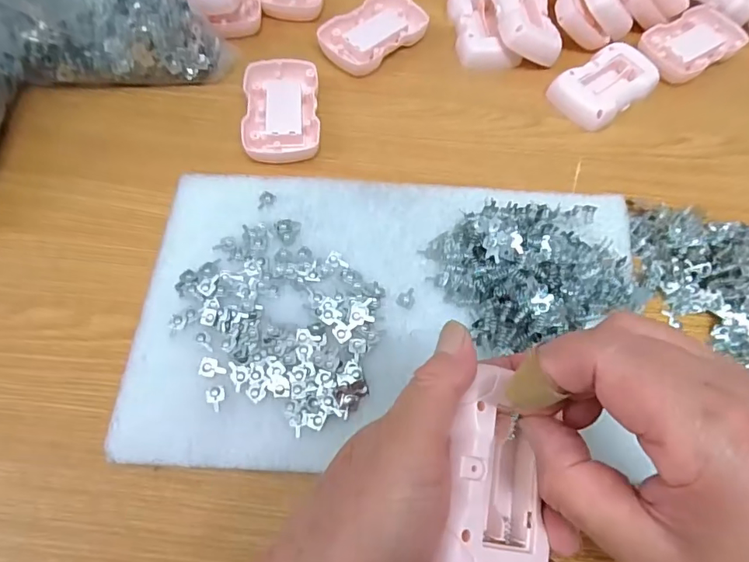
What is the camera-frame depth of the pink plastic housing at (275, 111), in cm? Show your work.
Opposite edges: (280, 58), (280, 163)
True size across the view ≈ 7.8 cm
Apparent size = 163 - 58 = 105 px
Focal length ≈ 490 px
Depth = focal length × true size / apparent size = 490 × 7.8 / 105 = 36.4 cm
